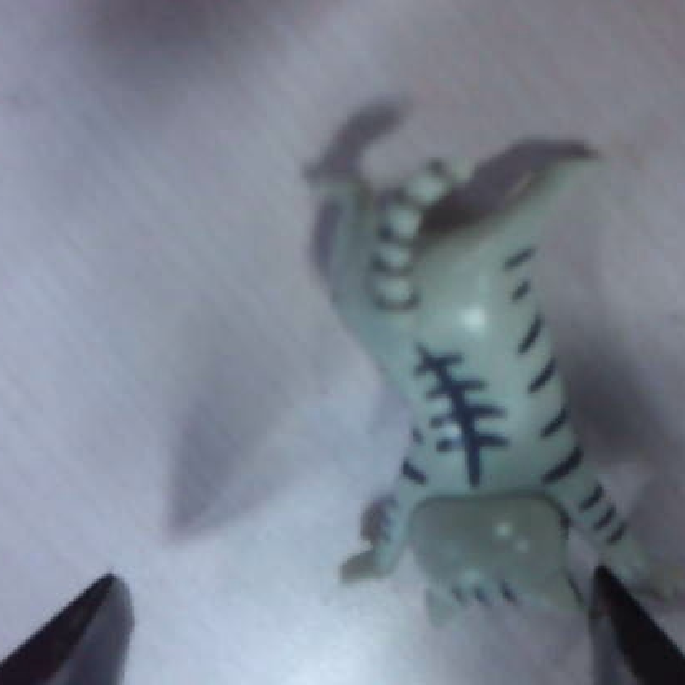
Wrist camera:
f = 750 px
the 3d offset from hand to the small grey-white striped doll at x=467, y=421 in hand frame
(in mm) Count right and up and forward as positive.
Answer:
(+13, +25, +2)
